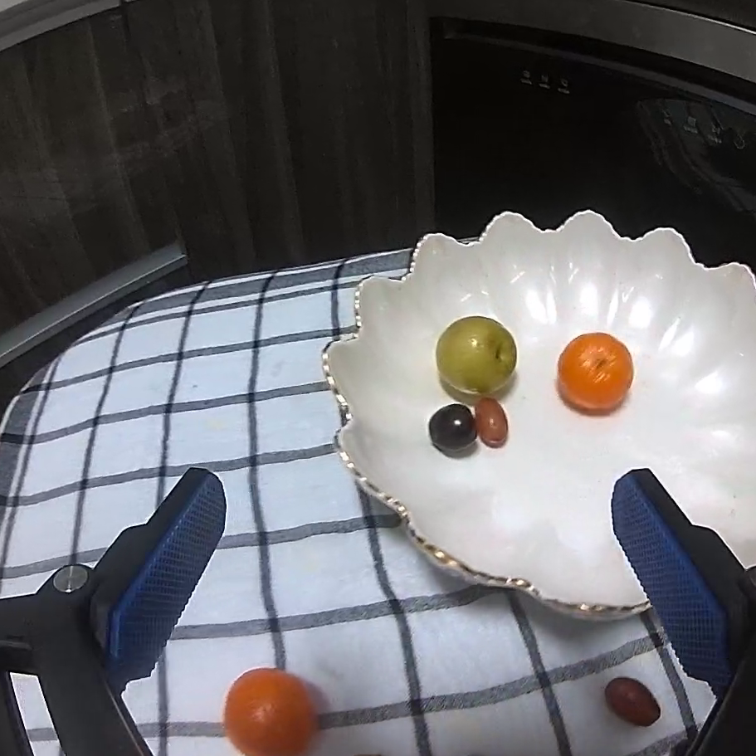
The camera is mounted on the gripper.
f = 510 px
**Question:** If the column index for the large orange mandarin at x=269, y=718 were accidentally copied from the green round fruit at x=476, y=350, would it be too small or too large, with columns numbered left to right? Return JSON.
**Answer:** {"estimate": "too large"}

**Question:** Suppose the camera faces due south. Is the large orange mandarin at x=269, y=718 on the east or west side of the green round fruit at x=476, y=350? Return JSON.
**Answer:** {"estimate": "east"}

**Question:** If a portrait-mode effect kept the foreground crisp and blurred the background, which of the green round fruit at x=476, y=350 or the large orange mandarin at x=269, y=718 would end up sharper? Return JSON.
**Answer:** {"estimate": "the large orange mandarin"}

**Question:** If a depth image from this camera shows near things brighter, would the green round fruit at x=476, y=350 appear darker than the large orange mandarin at x=269, y=718? Return JSON.
**Answer:** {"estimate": "yes"}

